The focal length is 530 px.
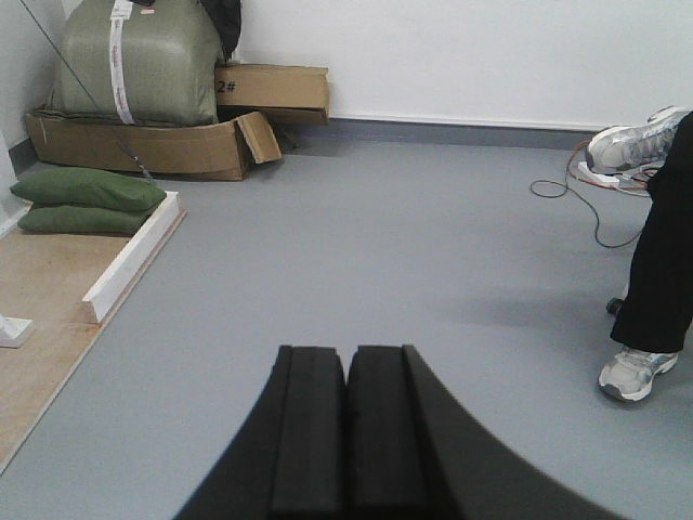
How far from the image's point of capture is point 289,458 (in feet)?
0.307

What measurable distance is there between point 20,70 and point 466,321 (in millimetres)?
2124

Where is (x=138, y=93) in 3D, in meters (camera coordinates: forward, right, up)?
(2.118, -0.805, 0.586)

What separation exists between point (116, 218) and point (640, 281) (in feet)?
5.270

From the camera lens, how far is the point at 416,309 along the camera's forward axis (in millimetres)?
1605

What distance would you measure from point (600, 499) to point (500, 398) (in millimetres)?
302

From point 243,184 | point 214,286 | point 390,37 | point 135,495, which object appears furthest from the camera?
point 390,37

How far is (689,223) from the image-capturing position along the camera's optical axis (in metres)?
1.179

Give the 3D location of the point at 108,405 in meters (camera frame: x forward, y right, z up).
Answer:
(1.279, -0.554, -0.385)

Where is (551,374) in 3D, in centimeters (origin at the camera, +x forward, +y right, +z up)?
(139.1, 53.6, -33.9)

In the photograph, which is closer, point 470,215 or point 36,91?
point 470,215

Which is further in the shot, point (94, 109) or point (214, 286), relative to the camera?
point (94, 109)

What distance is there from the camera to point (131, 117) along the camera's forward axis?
85.33 inches

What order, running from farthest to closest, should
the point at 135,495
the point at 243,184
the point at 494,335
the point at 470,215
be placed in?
the point at 243,184 > the point at 470,215 > the point at 494,335 > the point at 135,495

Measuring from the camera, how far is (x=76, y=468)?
113.7 cm

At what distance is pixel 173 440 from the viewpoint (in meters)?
1.199

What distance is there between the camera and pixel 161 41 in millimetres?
2114

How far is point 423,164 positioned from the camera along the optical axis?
100.06 inches

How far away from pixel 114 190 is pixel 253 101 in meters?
0.820

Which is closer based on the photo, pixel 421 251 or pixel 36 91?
pixel 421 251

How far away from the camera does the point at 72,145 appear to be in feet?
7.557

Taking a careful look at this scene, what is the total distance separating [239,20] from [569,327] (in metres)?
1.879

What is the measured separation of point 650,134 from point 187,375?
48.76 inches
